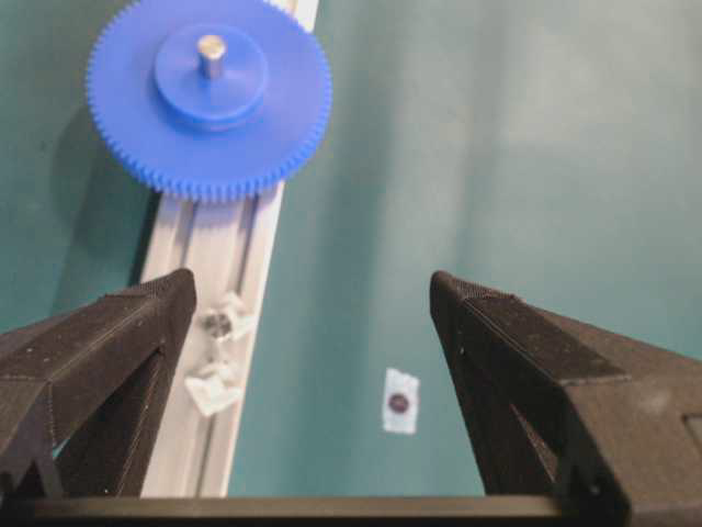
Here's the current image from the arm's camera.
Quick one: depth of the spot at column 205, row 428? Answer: 31.0 cm.
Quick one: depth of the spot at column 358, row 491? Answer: 33.4 cm.
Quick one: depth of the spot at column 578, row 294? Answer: 39.2 cm.
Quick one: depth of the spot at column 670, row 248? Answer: 41.5 cm.
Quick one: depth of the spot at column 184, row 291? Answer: 15.6 cm.
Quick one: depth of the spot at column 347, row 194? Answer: 39.5 cm.
